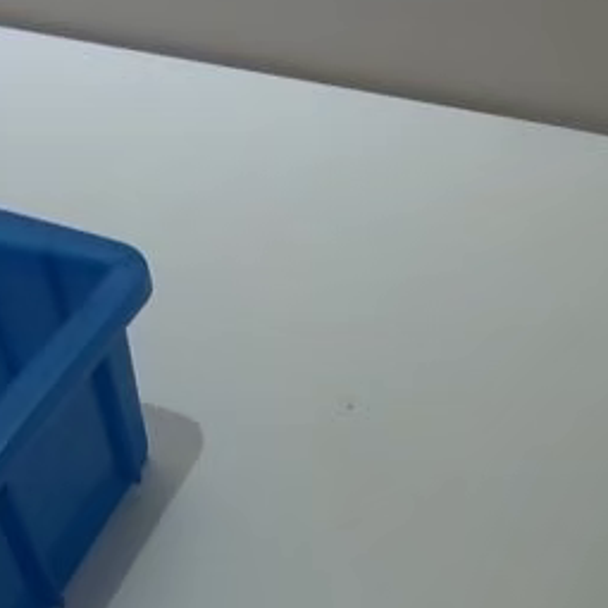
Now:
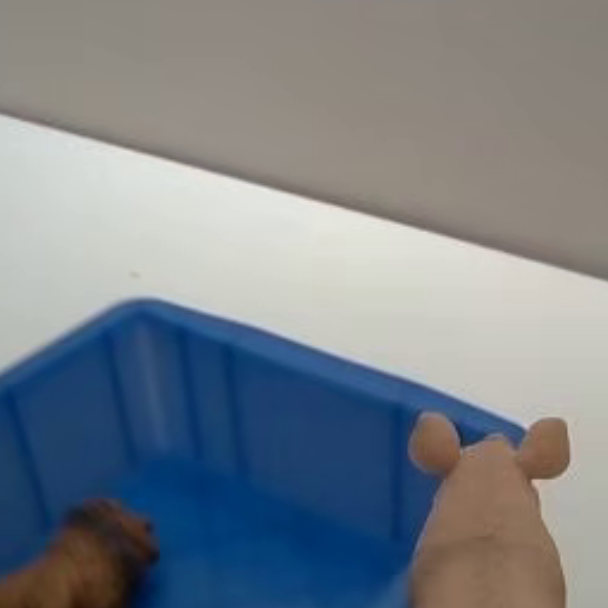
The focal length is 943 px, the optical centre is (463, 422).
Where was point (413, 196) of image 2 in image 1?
out of view
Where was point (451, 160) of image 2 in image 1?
out of view
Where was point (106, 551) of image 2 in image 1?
out of view
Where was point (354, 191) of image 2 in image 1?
out of view
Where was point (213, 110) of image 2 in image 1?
out of view
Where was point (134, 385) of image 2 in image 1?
out of view
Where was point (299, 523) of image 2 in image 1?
out of view
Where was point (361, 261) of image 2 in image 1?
out of view
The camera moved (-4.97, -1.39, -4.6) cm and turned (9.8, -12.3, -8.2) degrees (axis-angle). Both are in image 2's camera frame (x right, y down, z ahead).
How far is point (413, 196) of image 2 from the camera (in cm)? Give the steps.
Match in image 1: out of view, so can't triangulate
Estimated depth ≈ 59.5 cm
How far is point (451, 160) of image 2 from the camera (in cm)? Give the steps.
Match in image 1: out of view, so can't triangulate
Estimated depth ≈ 56.9 cm
